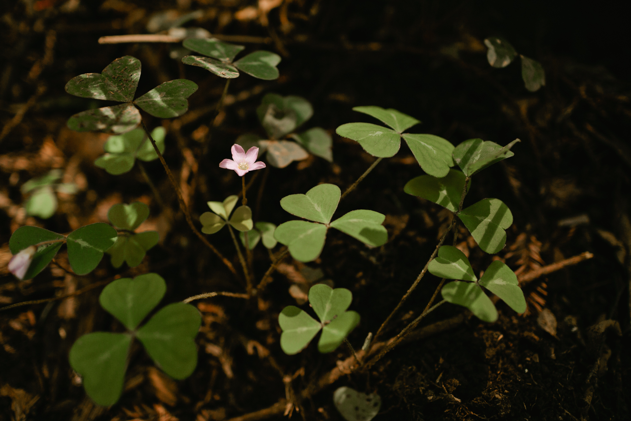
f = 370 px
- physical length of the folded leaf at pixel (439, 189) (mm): 34
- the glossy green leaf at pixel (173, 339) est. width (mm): 31
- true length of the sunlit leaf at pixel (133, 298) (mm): 29
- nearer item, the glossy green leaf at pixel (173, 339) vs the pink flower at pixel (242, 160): glossy green leaf
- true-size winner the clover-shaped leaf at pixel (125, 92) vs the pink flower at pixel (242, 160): clover-shaped leaf
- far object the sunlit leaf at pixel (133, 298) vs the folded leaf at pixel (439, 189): folded leaf
